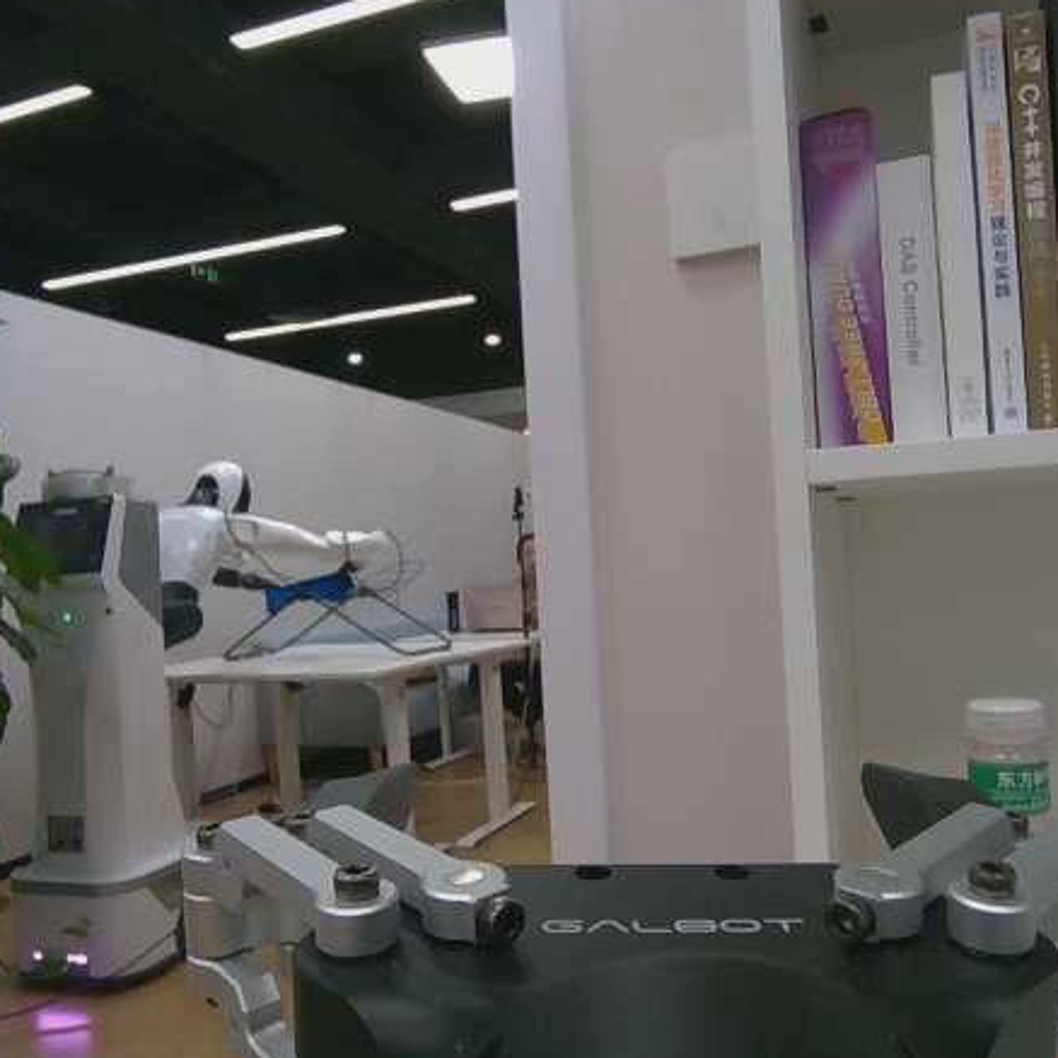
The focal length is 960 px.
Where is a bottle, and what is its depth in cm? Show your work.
Position in the image: (1006, 733)
Endpoints: (969, 760), (1047, 760)
Apparent size = 1047 − 969 = 78 px
True size ≈ 3.9 cm
Depth = focal length × true size / apparent size = 960 × 3.9 / 78 = 48.0 cm
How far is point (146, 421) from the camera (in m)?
4.11
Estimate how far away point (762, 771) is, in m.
0.76
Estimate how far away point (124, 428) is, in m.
4.02
